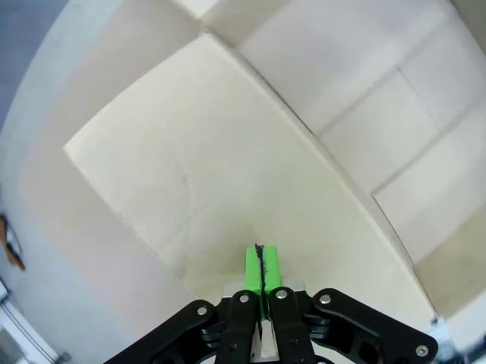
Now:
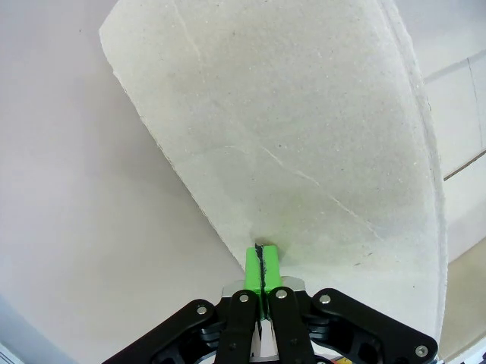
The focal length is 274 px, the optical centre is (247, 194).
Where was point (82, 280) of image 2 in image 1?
[166, 277]
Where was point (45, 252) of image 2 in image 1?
[140, 260]
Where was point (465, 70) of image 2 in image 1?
[397, 78]
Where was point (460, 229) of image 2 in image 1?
[446, 204]
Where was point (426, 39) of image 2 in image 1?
[353, 70]
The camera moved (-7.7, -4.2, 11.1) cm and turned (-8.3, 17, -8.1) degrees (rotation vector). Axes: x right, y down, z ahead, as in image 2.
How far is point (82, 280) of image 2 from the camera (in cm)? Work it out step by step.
Match in image 1: (166, 277)
Lens distortion: too large to triangulate
Depth by eye ≈ 23.6 cm
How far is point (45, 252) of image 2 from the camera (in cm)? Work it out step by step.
Match in image 1: (140, 260)
Lens distortion: too large to triangulate
Depth by eye ≈ 21.9 cm
